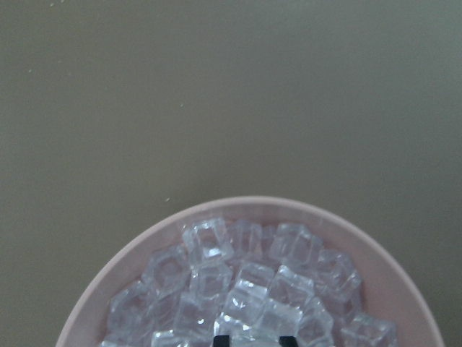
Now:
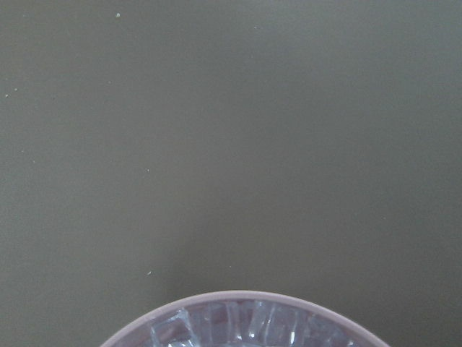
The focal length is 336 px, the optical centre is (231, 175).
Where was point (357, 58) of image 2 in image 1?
[387, 43]
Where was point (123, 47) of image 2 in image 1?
out of view
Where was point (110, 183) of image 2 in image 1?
[144, 103]
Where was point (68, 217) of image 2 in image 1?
[98, 127]
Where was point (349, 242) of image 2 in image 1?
[353, 197]
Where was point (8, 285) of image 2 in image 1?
[24, 179]
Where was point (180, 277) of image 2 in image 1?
[198, 200]
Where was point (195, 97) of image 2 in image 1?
[239, 44]
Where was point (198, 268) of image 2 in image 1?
[216, 195]
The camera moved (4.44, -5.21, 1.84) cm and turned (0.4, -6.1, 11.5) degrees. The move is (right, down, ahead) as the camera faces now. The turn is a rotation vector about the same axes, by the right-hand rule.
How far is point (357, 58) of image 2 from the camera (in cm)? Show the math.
Match in image 1: (387, 43)
Lens distortion: small
With the camera's turn undone = (387, 43) rotated by (-0.4, 6.1, -11.5) degrees = (401, 5)
Parallax in y = 5 - 58 = -53 px
Pixels from centre = 5 - 175 = -170 px
Depth = (focal length · move down - pixels from centre · move ahead) / parallax = (336 · (-5.21) - (-170) · 1.84) / (-53) = (-1750.56 - (-312.8)) / (-53) = -1437.76 / (-53) = 27.1 cm
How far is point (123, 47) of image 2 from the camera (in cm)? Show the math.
Match in image 1: out of view, so can't triangulate
Estimated depth ≈ 29.4 cm
